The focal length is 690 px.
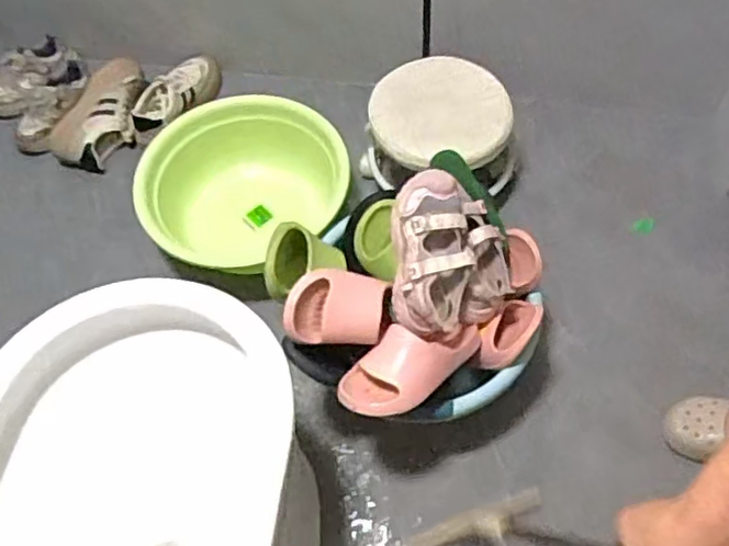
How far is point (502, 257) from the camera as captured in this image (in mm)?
983

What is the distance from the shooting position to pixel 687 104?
4.287 ft

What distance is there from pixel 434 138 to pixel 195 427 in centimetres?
59.1

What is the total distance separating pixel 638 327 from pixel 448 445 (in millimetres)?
399

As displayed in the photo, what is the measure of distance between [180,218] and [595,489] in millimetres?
863

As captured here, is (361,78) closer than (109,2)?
No

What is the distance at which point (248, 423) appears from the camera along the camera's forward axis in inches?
33.14

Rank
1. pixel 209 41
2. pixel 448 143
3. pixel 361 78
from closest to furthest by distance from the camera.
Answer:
pixel 448 143 < pixel 209 41 < pixel 361 78

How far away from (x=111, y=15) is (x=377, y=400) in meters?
0.978

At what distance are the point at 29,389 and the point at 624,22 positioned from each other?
3.821 ft

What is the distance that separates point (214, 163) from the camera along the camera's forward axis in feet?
4.315

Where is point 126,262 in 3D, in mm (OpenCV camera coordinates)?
(-476, -22, 1452)

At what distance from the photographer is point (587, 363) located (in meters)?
1.149

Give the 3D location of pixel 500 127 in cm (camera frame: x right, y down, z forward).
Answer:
(23.2, -24.8, 115.5)

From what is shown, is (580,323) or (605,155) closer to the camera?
(580,323)

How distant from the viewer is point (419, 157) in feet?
3.770

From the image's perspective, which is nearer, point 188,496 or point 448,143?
point 188,496

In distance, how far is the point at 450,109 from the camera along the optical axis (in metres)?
1.188

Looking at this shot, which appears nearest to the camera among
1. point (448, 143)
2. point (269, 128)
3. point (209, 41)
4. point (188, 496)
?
point (188, 496)

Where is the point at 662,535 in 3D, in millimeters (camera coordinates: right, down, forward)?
(196, 173, 442)

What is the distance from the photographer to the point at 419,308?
36.40 inches

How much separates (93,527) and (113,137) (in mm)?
769

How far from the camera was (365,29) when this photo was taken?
157.1 centimetres
